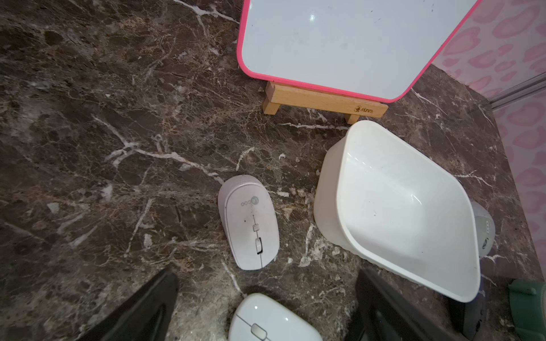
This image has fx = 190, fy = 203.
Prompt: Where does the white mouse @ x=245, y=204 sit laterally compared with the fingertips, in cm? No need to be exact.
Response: 2 cm left.

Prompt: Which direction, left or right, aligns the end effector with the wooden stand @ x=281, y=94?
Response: Right.

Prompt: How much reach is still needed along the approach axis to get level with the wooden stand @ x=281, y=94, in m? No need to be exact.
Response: 0.18 m.

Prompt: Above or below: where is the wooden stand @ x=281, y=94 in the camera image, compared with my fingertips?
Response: Above.

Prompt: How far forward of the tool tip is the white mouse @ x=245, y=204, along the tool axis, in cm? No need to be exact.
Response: 10 cm.

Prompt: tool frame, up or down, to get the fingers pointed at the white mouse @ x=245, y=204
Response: Down.

